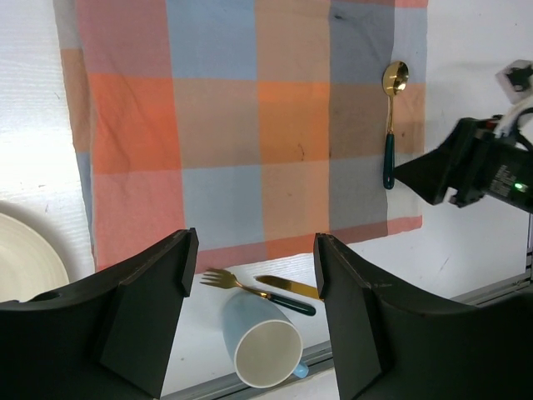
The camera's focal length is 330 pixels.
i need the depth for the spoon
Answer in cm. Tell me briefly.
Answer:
About 46 centimetres from the camera.
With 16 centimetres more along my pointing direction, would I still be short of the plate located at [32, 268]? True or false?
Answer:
false
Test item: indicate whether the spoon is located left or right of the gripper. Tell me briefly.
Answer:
Easy: right.
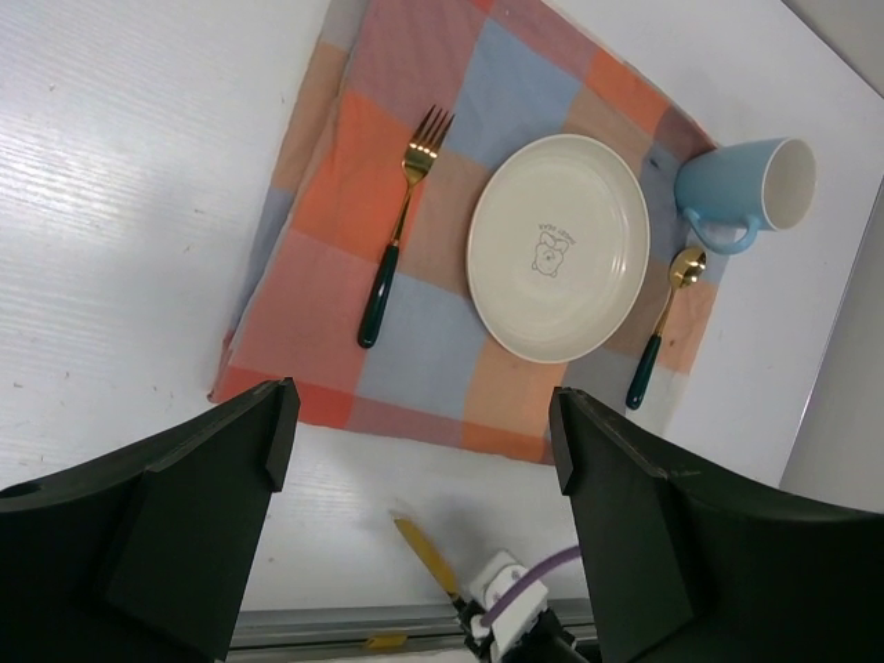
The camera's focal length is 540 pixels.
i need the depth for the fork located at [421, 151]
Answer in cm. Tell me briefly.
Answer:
About 41 centimetres from the camera.
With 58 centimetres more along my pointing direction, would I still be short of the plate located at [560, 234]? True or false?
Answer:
false
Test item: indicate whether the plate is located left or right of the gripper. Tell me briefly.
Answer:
Easy: right.
